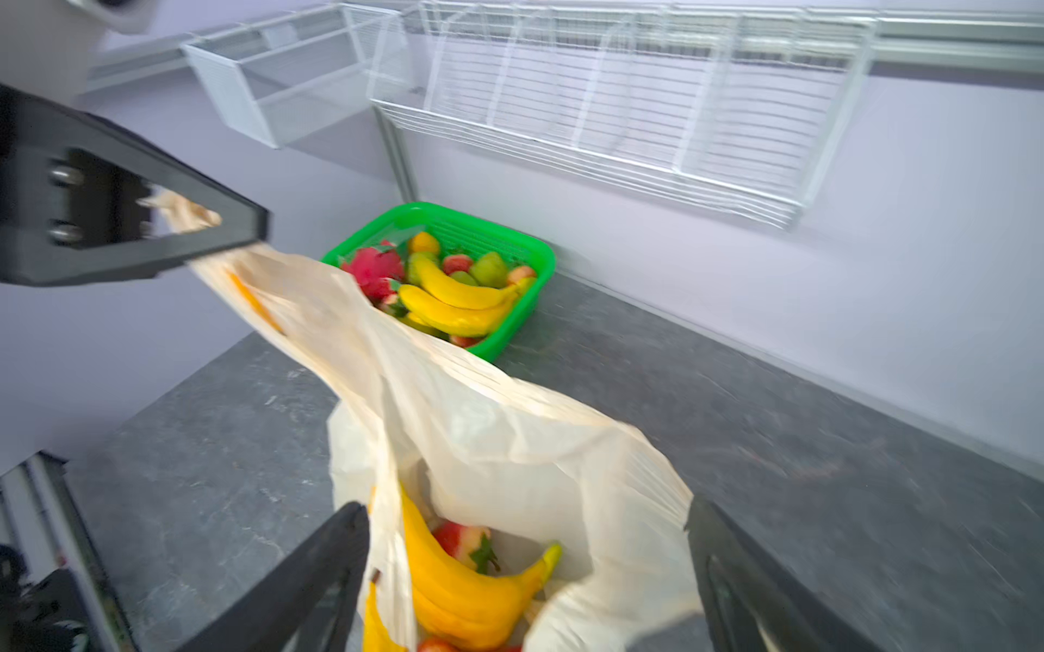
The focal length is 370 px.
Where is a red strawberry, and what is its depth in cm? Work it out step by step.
Location: (465, 544)
Edges: (442, 524), (496, 559)
Size in the image = √((496 − 442)² + (559 − 524)²) = 64 px
Actual size ≈ 6.7 cm
Depth = focal length × actual size / size in the image = 370 × 6.7 / 64 = 38.7 cm
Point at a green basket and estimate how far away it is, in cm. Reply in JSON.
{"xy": [465, 234], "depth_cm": 70.4}
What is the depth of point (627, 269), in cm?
65.7
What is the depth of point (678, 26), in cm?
39.1
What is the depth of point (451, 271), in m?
0.68
